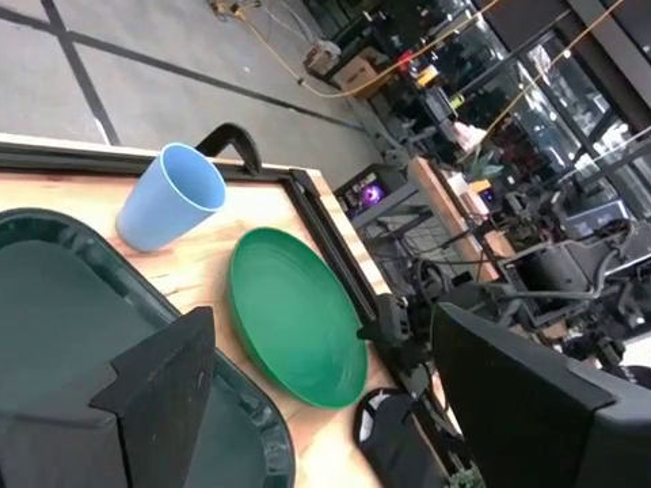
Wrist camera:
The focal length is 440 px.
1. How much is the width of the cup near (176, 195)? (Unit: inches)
2.6 in.
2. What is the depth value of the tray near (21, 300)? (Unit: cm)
34.6 cm.
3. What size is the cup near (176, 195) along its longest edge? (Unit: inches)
4.7 in.
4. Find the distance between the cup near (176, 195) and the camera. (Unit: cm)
39.9 cm.
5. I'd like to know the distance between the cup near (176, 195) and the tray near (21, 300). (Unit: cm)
15.2 cm.
